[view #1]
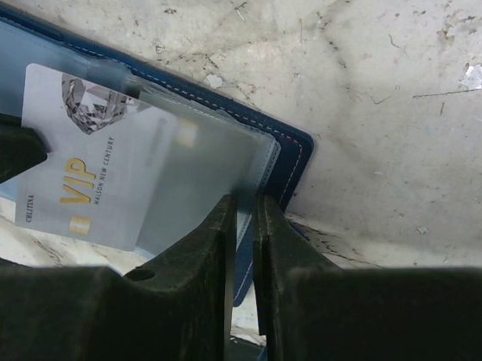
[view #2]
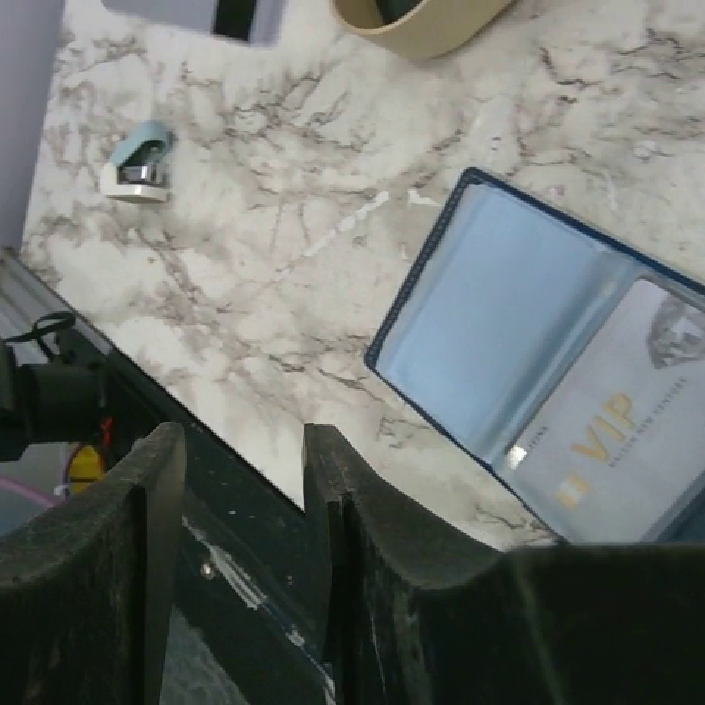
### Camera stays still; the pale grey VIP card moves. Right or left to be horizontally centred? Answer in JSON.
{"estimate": "left"}

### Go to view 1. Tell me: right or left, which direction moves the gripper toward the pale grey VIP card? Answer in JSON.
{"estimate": "left"}

